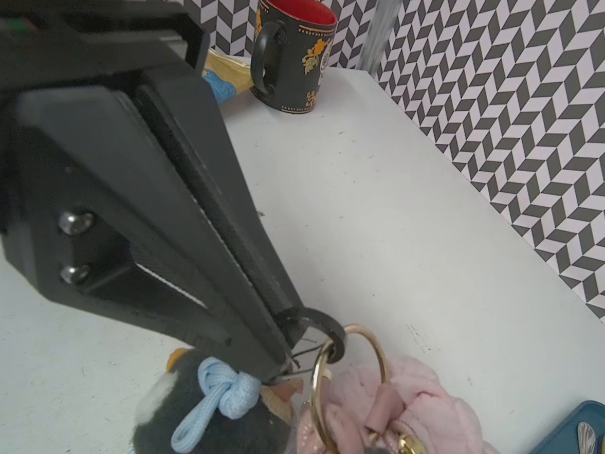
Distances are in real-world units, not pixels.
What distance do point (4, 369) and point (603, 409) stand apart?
50.8 centimetres

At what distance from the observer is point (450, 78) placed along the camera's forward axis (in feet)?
1.920

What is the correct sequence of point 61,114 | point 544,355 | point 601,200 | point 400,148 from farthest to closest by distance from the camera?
1. point 400,148
2. point 601,200
3. point 544,355
4. point 61,114

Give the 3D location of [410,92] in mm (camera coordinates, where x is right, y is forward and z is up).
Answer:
(201, 659, 227)

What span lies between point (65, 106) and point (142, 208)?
24 mm

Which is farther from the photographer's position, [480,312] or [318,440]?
[480,312]

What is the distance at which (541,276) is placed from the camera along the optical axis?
0.460 meters

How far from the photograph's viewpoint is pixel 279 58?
1.545 feet

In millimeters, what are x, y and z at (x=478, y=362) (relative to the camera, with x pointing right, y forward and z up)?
(176, 329, -127)

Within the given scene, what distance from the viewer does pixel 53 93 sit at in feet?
0.252

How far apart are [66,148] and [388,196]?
0.438 metres

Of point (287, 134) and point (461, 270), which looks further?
point (287, 134)

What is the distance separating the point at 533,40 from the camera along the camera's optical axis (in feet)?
1.566

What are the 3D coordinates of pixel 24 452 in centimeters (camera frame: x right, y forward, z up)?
(-15.6, 18.7, -11.9)

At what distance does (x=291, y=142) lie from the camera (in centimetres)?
49.0

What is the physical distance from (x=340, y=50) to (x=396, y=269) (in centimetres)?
48.4

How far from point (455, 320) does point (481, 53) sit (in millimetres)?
392

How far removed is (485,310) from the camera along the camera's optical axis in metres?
0.385

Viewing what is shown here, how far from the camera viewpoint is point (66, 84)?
3.20 inches

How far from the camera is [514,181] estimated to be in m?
0.510

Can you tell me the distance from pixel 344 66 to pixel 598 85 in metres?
0.434

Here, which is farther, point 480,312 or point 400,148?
point 400,148

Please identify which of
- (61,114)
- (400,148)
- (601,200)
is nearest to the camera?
(61,114)
